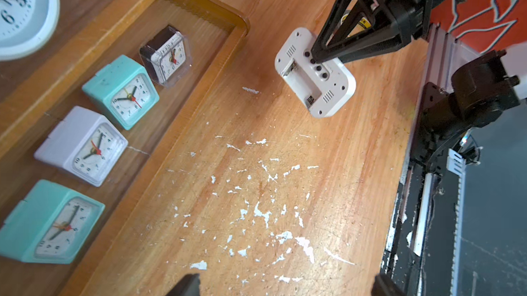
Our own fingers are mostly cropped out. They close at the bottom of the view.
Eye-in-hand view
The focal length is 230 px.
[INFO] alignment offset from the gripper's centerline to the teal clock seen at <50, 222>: Left 19.7 cm, down 5.1 cm
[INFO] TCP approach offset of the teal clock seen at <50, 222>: 9.0 cm
